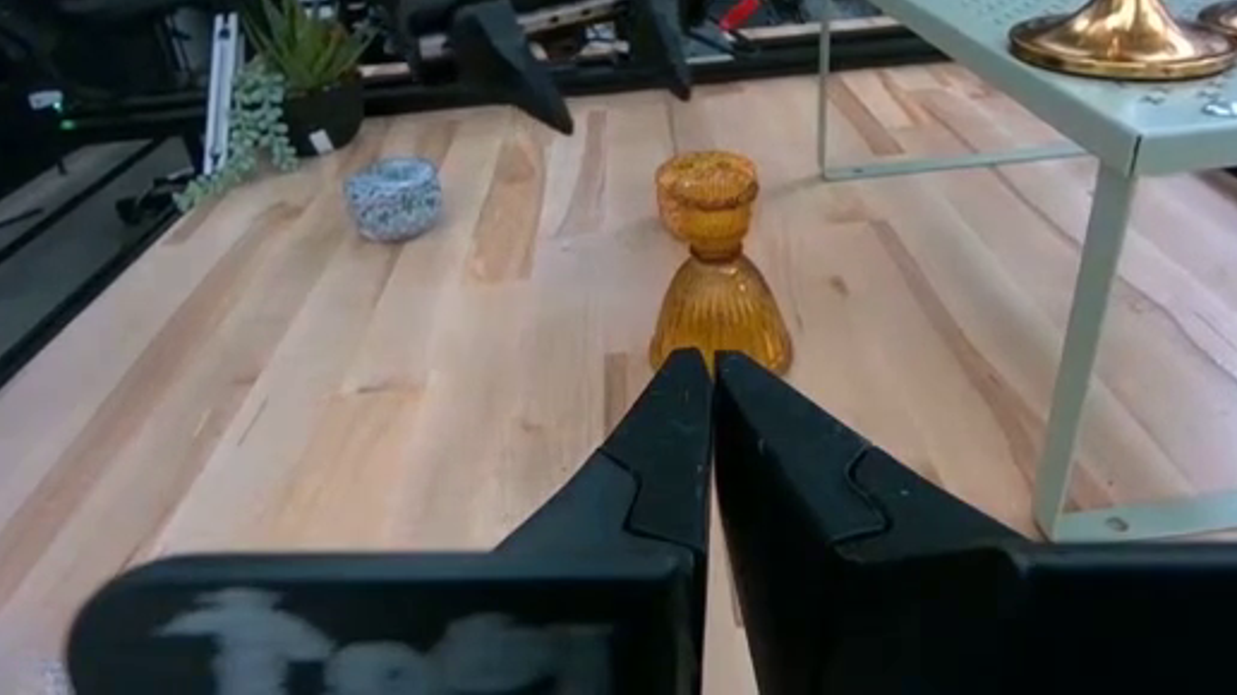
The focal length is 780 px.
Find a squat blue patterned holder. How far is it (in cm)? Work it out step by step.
Pixel: (394, 190)
Edge pixels: (346, 200), (439, 200)
Span in pixels = 439 - 346 = 93 px
True span: about 6.0 cm
Distance = focal length * true span / span in pixels = 780 * 6.0 / 93 = 50.3 cm
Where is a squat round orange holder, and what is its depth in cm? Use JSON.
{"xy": [717, 315], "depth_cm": 36.9}
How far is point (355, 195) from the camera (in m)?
0.52
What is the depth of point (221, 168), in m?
0.61
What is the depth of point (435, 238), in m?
0.52
